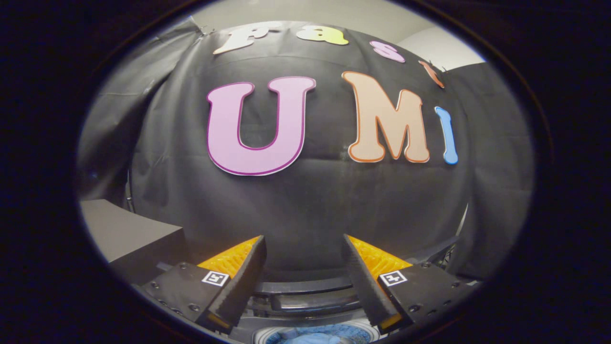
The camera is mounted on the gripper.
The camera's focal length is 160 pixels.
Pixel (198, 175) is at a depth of 27 cm.
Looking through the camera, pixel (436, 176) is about 40 cm away.
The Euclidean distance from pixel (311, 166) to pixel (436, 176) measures 43 cm.
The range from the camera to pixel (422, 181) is 39 cm.
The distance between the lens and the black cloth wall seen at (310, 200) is 32 cm.
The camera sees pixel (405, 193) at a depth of 38 cm.
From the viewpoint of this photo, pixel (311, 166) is 31 cm away.
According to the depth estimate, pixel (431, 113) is 41 cm from the camera.
